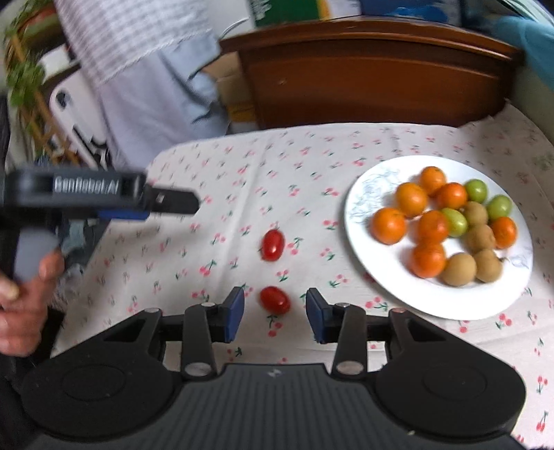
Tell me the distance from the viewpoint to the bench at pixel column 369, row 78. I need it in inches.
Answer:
13 inches
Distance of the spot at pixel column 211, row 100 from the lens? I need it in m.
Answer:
0.58 meters
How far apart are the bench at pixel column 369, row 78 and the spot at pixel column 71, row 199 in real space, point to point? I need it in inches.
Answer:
16 inches
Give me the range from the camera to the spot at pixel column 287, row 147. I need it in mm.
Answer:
351 millimeters
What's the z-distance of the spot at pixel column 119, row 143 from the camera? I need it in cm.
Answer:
59 centimeters
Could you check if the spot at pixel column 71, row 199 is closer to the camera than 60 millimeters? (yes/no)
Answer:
No
